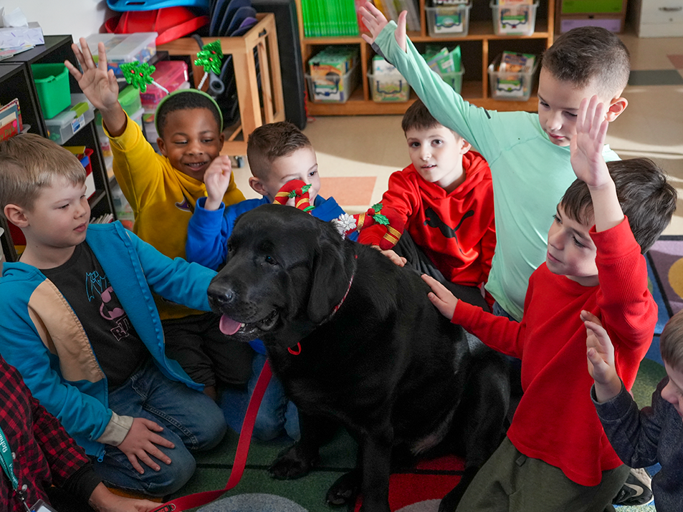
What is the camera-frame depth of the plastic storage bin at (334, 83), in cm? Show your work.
Opposite edges: (306, 84), (357, 77)
True span across the view ≈ 34.2 cm
Apparent span = √((357 − 306)² + (84 − 77)²) = 51 px
Focal length ≈ 660 px
Distance = focal length × true span / apparent span = 660 × 34.2 / 51 = 442.6 cm
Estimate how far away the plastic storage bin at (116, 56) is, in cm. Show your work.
Opposite edges: (89, 49), (156, 48)
True span across the view ≈ 31.5 cm
Apparent span = √((156 − 89)² + (49 − 48)²) = 67 px
Distance = focal length × true span / apparent span = 660 × 31.5 / 67 = 310.3 cm
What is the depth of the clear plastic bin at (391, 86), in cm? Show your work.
Opposite edges: (369, 88), (410, 88)
True span across the view ≈ 26.9 cm
Apparent span = 410 − 369 = 41 px
Distance = focal length × true span / apparent span = 660 × 26.9 / 41 = 433.0 cm
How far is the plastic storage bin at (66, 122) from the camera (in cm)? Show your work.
Opposite edges: (48, 137), (90, 101)
True span across the view ≈ 21.6 cm
Apparent span = √((90 − 48)² + (137 − 101)²) = 55 px
Distance = focal length × true span / apparent span = 660 × 21.6 / 55 = 259.2 cm
